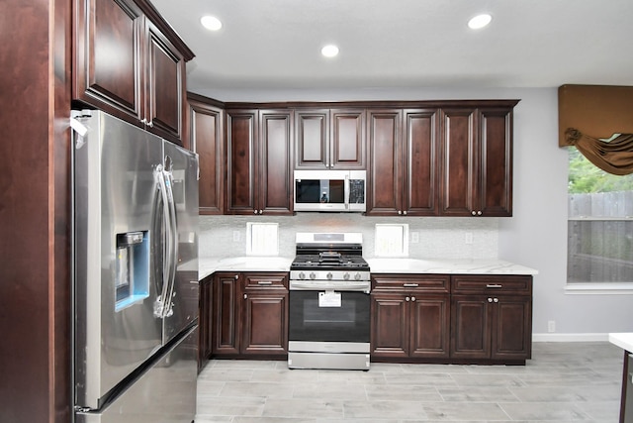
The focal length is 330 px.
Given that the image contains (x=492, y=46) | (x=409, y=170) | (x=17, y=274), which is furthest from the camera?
(x=409, y=170)

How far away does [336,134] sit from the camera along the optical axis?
3.37 m

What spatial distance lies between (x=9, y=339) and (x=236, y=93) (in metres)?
3.12

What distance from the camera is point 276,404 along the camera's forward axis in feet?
8.11

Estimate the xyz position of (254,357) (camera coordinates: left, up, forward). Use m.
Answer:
(0.59, -1.39, 3.17)

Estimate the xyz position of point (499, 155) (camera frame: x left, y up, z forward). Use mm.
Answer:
(-1818, 559, 3271)

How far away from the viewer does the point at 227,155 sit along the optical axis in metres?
3.38

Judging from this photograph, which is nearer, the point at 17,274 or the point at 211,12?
the point at 17,274

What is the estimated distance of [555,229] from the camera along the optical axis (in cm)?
366

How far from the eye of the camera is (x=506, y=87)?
3637mm

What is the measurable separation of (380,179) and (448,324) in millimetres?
1512

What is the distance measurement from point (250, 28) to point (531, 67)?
2.64m

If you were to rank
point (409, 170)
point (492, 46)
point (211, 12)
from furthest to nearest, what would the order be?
point (409, 170)
point (492, 46)
point (211, 12)

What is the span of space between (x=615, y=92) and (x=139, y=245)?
15.6 feet

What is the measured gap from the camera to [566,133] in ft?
11.7

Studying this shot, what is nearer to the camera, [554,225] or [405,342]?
[405,342]

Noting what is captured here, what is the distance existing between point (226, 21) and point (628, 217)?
4.64 metres

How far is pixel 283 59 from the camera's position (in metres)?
3.00

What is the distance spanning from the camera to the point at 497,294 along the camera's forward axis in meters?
3.05

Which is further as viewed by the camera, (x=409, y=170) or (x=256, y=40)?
(x=409, y=170)

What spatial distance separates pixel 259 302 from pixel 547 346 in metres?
3.10

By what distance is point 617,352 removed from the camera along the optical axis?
11.0 ft

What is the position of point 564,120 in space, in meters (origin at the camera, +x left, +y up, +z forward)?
(-2.68, 0.98, 3.57)
